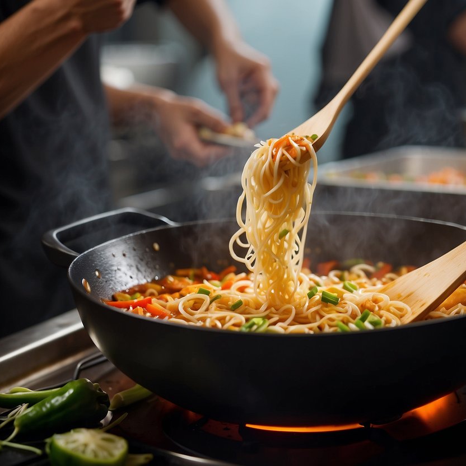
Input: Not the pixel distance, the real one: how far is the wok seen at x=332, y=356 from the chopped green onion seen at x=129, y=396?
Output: 0.195 meters.
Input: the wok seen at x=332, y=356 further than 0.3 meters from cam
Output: Yes.
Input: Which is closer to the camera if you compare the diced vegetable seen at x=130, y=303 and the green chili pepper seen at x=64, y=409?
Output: The green chili pepper.
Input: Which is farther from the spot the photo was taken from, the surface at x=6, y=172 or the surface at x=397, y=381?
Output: The surface at x=6, y=172.
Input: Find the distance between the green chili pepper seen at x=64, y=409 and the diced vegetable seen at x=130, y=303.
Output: 0.146 meters.
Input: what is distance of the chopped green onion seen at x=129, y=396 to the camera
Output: 0.796 meters.
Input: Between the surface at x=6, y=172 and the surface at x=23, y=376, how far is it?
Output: 0.328 meters.
